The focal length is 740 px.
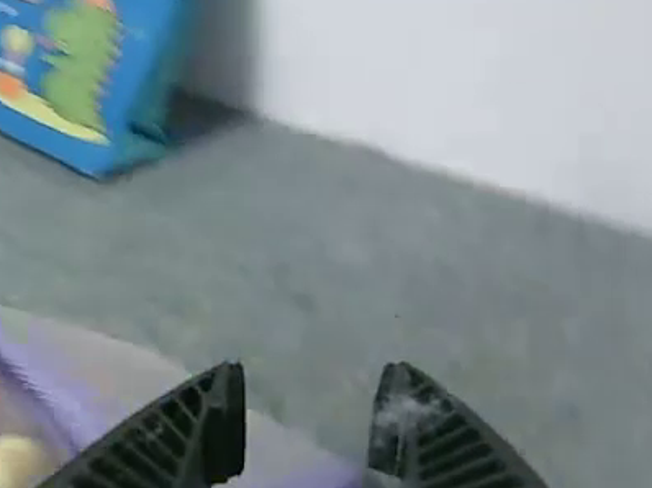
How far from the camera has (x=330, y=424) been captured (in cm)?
35.0

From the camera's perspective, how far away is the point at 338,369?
37.8 cm

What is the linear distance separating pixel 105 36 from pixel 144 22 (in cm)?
3.6

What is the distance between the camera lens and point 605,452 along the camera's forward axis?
0.337m

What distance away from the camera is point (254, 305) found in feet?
1.372

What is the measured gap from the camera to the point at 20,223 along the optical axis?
1.596 feet

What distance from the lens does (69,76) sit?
0.544 meters

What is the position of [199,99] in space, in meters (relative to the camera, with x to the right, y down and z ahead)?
(-0.110, -0.126, 0.636)

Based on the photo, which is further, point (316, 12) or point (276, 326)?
point (316, 12)

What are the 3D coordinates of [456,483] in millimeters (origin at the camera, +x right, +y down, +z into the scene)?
(17, 31, 96)

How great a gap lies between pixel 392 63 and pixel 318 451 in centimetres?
29.2

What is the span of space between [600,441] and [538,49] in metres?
0.238

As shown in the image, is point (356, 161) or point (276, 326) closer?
point (276, 326)

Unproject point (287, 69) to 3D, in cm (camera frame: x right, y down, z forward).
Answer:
(-3.0, -13.7, 57.7)

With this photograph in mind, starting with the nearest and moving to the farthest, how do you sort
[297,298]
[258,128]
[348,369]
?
[348,369], [297,298], [258,128]

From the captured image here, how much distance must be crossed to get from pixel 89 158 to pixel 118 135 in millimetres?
29

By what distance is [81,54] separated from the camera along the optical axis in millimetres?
540

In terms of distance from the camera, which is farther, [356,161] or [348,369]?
[356,161]

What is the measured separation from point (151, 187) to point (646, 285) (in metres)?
0.328

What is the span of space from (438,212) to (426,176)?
4.7 centimetres

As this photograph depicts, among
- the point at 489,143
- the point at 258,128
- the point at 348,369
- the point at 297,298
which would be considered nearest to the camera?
the point at 348,369

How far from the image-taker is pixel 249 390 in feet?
1.206

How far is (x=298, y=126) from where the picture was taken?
59.8 cm
